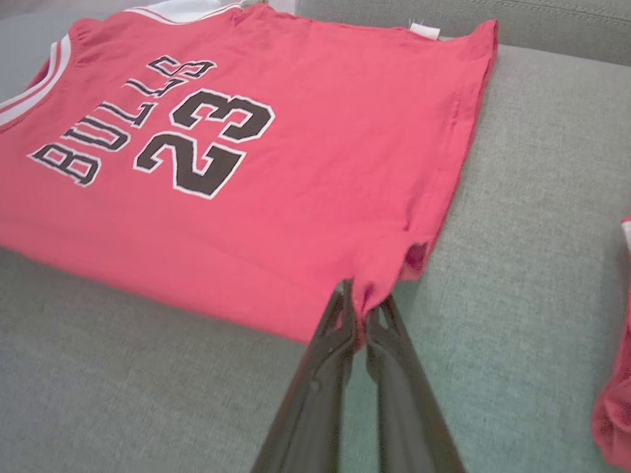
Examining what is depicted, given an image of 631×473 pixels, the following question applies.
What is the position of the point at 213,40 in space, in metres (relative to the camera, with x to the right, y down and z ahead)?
(-0.094, -0.183, 0.327)

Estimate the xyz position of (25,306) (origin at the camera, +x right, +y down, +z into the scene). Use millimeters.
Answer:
(-187, 45, 223)

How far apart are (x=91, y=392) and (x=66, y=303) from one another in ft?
0.201

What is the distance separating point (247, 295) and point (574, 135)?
23.5cm

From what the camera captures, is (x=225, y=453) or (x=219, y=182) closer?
(x=225, y=453)

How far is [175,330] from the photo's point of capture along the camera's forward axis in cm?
18.9

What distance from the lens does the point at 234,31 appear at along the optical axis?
324 mm

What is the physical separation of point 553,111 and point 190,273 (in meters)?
0.265

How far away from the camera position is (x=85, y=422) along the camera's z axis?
0.181 meters

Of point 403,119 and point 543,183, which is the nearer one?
point 543,183

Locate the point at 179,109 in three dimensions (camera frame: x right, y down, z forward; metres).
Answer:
(-0.104, -0.098, 0.271)

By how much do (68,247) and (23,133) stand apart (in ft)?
0.455

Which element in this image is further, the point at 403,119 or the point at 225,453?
the point at 403,119

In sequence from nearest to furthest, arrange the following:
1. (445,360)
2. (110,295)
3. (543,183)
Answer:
(445,360), (543,183), (110,295)

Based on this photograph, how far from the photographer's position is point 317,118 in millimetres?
241

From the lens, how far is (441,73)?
25.0 centimetres

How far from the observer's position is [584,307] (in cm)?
14.8

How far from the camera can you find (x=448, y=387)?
0.145m

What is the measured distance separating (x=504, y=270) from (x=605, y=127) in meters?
0.142

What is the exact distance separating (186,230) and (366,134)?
13.1 cm

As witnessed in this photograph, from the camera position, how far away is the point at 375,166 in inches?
8.20

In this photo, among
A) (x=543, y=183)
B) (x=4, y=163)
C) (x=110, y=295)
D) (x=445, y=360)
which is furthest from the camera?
(x=4, y=163)

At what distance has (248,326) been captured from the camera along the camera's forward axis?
0.164 metres
